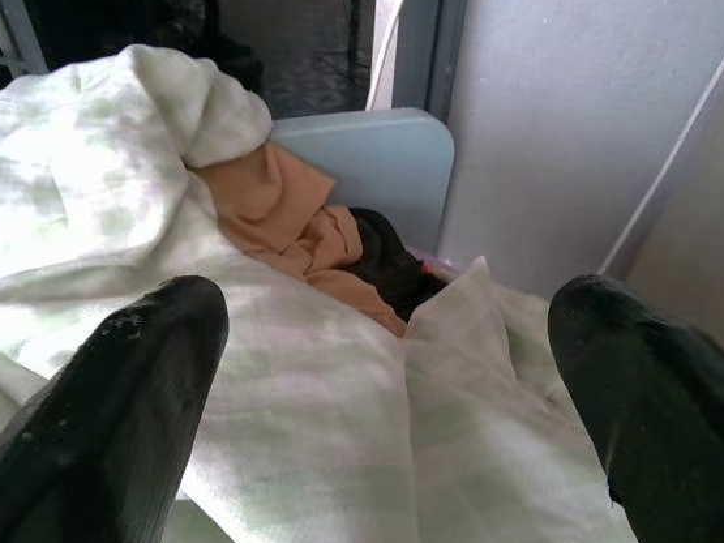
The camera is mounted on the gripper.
Find the orange garment and give the pixel. (285,205)
Locate a pale green cloth and estimate the distance from the camera (mm). (329,422), 128 mm
If you stretched a string from the spot at (676,466) straight to the spot at (685,98), how long would it be? 755 mm
How far is the spot at (162,529) from me, looking through this camera? 78 mm
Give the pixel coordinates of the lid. I can't tell, because I don't see any lid.
